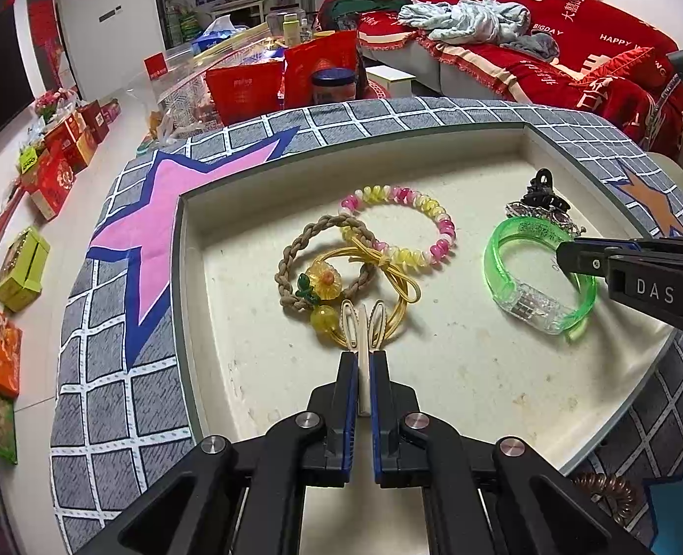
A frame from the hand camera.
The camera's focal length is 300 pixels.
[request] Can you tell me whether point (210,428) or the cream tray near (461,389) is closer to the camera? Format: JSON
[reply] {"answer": "point (210,428)"}
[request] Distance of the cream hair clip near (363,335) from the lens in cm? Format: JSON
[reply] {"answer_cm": 13.5}
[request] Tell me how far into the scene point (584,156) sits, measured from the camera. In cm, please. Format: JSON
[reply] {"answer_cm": 25.2}
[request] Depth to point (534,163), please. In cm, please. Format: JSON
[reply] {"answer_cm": 22.4}
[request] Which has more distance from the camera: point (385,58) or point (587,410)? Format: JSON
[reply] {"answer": "point (385,58)"}
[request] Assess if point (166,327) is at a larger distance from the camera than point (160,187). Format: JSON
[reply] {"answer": false}
